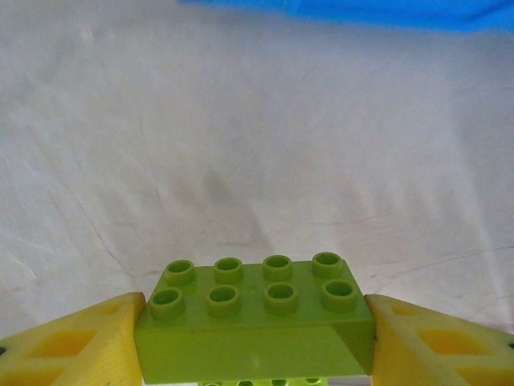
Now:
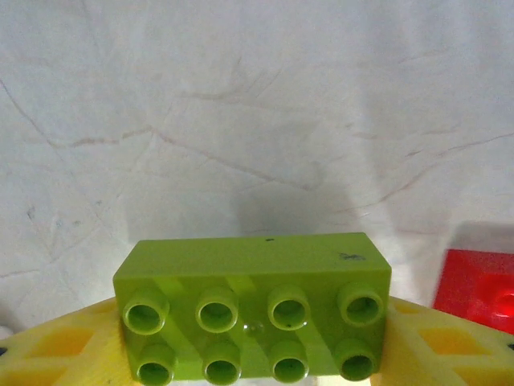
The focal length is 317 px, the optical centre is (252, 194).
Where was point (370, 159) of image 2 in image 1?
hidden
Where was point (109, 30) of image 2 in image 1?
[172, 205]
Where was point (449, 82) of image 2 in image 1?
[395, 232]
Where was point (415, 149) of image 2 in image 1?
[375, 274]
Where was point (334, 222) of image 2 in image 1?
hidden
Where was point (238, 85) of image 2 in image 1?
[256, 237]
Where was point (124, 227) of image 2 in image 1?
hidden
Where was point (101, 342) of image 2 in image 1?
on the gripper
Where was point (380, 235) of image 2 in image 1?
hidden
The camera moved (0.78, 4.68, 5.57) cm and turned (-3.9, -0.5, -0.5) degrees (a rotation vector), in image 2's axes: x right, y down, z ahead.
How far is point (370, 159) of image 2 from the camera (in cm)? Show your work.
In image 1: hidden, so can't triangulate
Estimated depth ≈ 11.1 cm
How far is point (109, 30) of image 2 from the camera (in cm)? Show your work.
In image 1: (172, 205)
Lens distortion: small
With the camera's turn undone = (172, 205) rotated by (3.9, 0.5, 0.5) degrees = (175, 183)
Parallax in y = 183 − 30 = 153 px
Pixels from centre = 183 − 194 = -11 px
Depth = (focal length × move down − pixels from centre × move ahead) ÷ parallax = (317 × 4.68 − (-11) × 5.57) ÷ 153 = (1483.56 − (-61.27)) ÷ 153 = 1544.83 ÷ 153 = 10.1 cm
